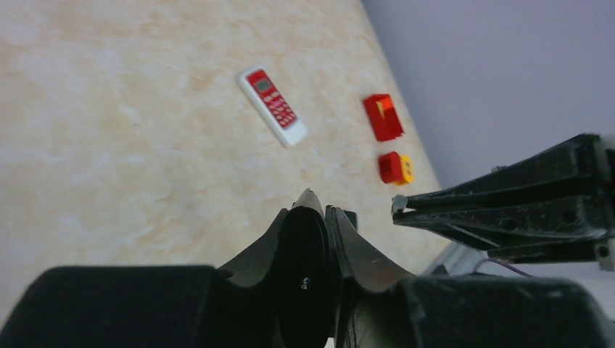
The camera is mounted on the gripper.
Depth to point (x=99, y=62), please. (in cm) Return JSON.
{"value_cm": 35.6}

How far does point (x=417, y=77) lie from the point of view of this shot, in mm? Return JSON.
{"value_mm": 834}

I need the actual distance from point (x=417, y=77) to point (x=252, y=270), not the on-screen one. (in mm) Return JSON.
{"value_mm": 856}

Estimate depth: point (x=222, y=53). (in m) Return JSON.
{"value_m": 0.475}

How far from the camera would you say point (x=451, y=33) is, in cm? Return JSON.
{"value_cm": 75.2}

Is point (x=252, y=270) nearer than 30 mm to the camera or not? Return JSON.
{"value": false}

